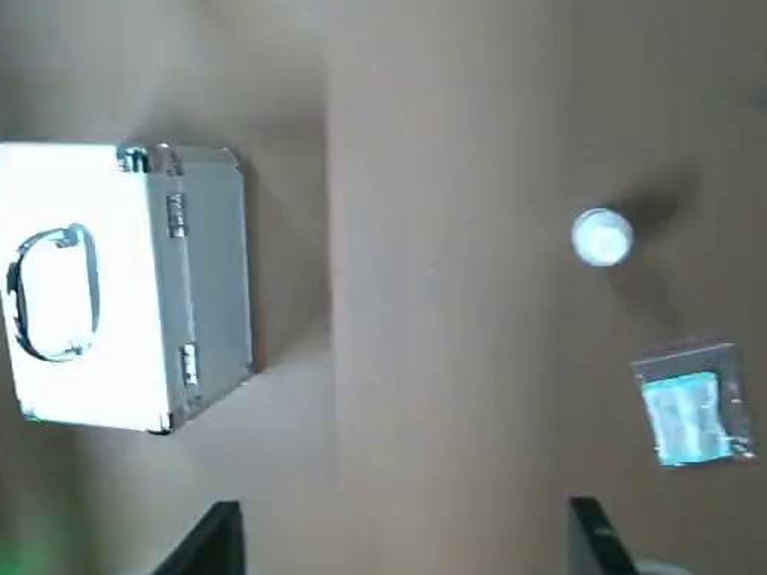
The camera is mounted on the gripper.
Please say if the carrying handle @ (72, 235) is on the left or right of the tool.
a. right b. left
b
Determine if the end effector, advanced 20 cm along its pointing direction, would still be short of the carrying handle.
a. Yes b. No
a
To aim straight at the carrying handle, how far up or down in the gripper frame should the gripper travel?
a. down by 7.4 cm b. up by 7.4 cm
b
